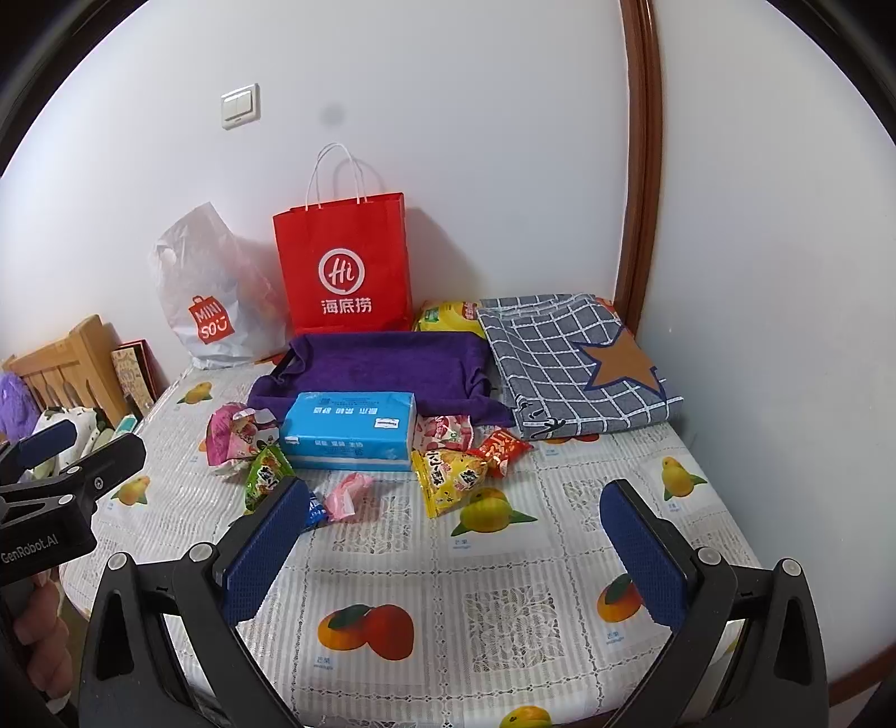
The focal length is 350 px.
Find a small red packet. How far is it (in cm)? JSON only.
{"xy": [499, 448], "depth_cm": 38.4}
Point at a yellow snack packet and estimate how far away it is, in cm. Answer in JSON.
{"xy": [446, 474], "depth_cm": 32.4}
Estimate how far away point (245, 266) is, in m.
0.526
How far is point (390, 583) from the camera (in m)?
0.268
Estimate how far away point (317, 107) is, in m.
0.458
